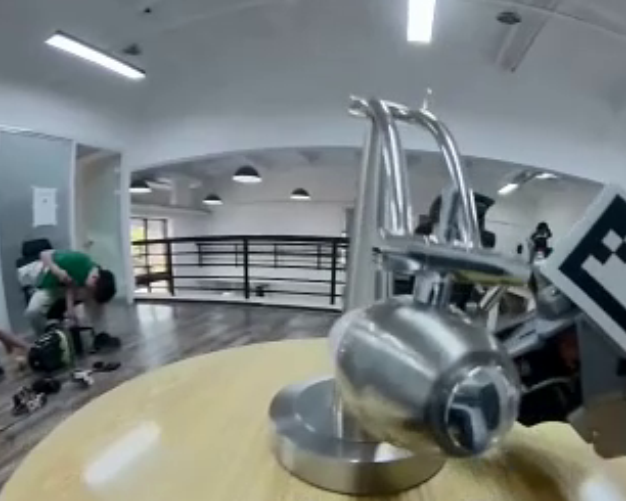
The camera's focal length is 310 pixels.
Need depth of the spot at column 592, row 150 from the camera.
About 10.4 ft.
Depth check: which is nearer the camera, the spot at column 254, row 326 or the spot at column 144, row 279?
The spot at column 254, row 326.
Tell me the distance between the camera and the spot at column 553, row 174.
About 11.2 ft.
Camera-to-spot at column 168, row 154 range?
About 16.0 ft.
